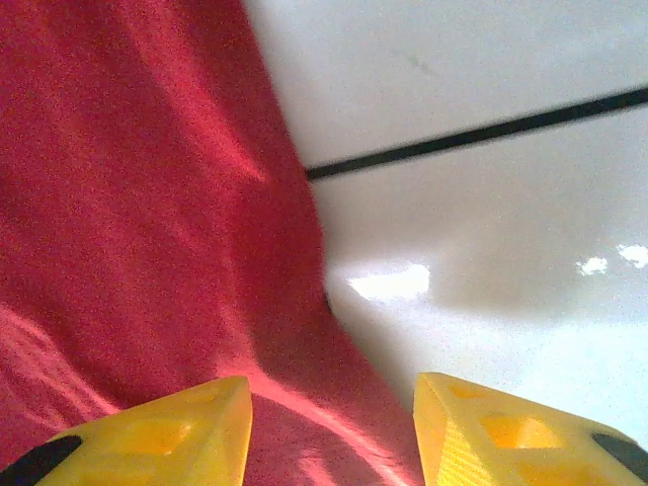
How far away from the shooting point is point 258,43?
0.094m

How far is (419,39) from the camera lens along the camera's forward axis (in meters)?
0.085

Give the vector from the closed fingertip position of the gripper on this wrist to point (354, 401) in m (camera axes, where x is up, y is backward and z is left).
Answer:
(-0.014, -0.031, -0.008)

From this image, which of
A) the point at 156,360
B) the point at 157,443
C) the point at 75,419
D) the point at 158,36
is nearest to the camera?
the point at 157,443

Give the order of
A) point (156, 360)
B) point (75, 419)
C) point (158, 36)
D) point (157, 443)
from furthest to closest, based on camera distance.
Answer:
point (75, 419), point (156, 360), point (158, 36), point (157, 443)

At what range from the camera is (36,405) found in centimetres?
17.9

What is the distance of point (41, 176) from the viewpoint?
0.125 m

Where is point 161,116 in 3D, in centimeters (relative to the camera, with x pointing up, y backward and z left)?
(3.5, -10.6, 4.3)

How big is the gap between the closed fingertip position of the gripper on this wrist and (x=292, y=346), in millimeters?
36

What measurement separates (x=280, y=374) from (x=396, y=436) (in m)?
0.042

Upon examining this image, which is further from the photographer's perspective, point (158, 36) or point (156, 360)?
point (156, 360)

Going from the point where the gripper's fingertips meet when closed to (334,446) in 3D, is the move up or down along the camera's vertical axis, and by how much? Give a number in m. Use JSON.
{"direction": "down", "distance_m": 0.035}

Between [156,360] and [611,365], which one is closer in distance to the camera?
[611,365]

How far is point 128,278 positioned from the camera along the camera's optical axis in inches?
5.31

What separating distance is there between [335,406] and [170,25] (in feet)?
0.377

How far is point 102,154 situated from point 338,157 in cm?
7.0

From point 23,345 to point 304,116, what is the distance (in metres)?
0.144

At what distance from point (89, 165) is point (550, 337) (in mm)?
139

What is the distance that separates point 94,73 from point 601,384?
0.159 meters

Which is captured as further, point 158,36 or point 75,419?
point 75,419

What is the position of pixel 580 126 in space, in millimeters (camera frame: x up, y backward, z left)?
(25, -83, -54)

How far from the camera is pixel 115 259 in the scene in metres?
0.132

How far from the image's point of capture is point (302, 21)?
0.090 m

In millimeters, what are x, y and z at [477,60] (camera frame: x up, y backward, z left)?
(39, -83, -32)

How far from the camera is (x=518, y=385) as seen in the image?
0.113 meters

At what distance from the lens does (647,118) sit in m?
0.079

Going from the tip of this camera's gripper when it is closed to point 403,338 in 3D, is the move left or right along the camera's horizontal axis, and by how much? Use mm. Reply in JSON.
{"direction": "right", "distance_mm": 21}
